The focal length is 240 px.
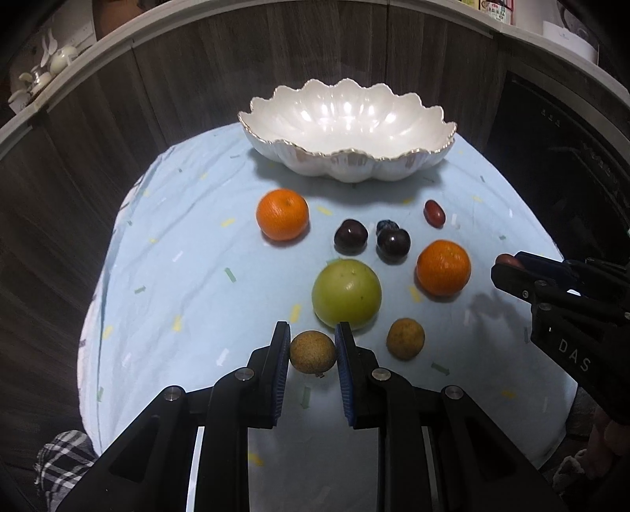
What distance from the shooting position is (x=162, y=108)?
411 mm

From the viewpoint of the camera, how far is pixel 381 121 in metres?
0.337

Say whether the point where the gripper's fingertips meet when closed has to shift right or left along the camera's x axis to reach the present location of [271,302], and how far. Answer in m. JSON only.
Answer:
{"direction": "left", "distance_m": 0.031}

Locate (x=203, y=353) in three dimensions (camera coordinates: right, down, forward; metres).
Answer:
(-0.082, 0.064, 0.161)

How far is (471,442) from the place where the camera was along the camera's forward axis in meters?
0.041

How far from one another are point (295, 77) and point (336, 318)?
0.559 meters

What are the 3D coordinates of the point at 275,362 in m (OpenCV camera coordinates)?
(-0.013, 0.034, 0.083)

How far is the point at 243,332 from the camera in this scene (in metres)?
0.171

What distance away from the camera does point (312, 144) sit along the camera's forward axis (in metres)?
0.313

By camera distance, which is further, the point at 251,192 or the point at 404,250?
the point at 251,192

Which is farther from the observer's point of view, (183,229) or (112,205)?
(112,205)

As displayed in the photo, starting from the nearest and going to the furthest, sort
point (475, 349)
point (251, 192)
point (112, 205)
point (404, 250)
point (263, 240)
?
1. point (475, 349)
2. point (404, 250)
3. point (263, 240)
4. point (251, 192)
5. point (112, 205)

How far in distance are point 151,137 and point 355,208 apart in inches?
23.25

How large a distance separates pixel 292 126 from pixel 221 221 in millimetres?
207

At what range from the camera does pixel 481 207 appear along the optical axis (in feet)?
0.755

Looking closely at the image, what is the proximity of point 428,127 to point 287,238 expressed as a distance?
10.70 inches

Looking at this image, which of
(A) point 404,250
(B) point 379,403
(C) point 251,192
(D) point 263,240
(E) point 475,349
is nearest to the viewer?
(B) point 379,403

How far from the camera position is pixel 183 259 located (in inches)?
8.36

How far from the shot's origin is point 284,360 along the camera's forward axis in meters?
0.094

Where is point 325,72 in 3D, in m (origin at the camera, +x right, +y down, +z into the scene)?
(0.033, -0.463, 0.433)

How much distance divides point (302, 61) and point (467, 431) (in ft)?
2.074

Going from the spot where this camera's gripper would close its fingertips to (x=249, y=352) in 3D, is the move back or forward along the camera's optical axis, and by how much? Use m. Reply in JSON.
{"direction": "forward", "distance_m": 0.032}

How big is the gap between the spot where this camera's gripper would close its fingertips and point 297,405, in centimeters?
5.6

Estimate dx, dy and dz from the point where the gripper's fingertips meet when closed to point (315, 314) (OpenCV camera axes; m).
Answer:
(0.003, -0.004, 0.032)

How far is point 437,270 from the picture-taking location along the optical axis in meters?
0.161

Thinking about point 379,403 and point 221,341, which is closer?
point 379,403

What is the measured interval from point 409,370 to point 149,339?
206mm
